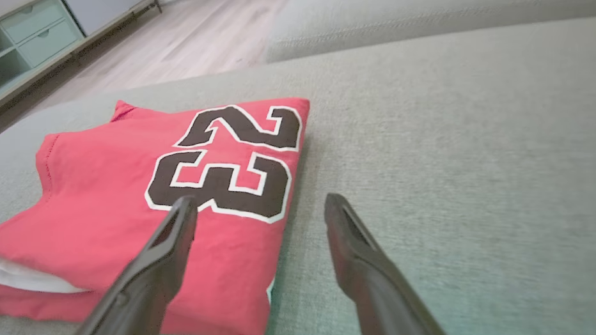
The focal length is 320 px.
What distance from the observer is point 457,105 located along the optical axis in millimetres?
220

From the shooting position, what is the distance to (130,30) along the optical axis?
255.6 cm

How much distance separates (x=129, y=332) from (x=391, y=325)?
0.178ft

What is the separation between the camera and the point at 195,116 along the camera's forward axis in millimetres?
213

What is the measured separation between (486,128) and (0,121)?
2396 mm

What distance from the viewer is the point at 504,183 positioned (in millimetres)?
167

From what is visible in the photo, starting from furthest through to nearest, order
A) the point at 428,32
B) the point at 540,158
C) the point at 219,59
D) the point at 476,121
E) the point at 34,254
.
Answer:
the point at 219,59, the point at 428,32, the point at 476,121, the point at 540,158, the point at 34,254

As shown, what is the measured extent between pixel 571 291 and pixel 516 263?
0.019m

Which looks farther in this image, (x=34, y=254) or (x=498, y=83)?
(x=498, y=83)

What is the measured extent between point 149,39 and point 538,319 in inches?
99.72

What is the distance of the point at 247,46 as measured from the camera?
1536mm

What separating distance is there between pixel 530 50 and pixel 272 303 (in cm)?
27.1

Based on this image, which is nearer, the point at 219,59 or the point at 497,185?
the point at 497,185

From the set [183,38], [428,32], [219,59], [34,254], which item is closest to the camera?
[34,254]

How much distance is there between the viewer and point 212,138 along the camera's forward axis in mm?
183

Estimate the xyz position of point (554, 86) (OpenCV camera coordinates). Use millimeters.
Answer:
(161, -51, 217)

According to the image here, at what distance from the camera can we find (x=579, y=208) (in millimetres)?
150

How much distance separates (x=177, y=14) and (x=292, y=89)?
2.734 meters

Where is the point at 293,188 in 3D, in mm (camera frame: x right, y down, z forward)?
(-3, 11, 174)

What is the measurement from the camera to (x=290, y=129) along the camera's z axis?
189 mm

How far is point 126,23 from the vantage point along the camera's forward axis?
278.2 centimetres

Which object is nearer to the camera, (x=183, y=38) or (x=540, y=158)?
(x=540, y=158)

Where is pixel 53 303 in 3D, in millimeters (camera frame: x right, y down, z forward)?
(-139, 78, 158)
